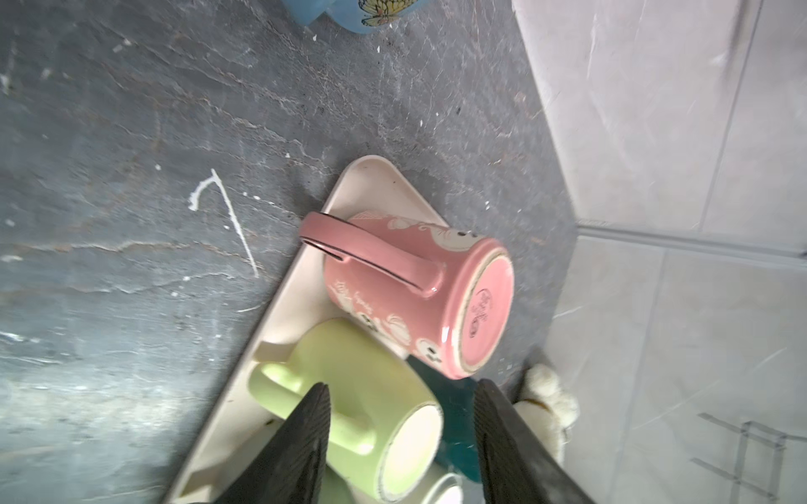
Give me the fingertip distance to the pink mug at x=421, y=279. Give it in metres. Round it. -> 0.07m
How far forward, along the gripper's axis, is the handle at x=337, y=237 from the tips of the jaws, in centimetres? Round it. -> 8cm
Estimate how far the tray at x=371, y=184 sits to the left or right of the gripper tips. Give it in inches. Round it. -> Left 1in
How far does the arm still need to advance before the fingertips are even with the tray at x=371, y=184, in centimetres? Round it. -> 18cm
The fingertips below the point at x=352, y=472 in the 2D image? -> No
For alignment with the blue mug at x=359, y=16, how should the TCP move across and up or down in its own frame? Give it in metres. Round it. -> Left 0.03m, then up 0.13m
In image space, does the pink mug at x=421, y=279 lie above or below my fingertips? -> Above
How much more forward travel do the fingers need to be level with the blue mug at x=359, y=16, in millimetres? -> 167mm
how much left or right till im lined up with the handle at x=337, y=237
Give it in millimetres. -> Left 37mm
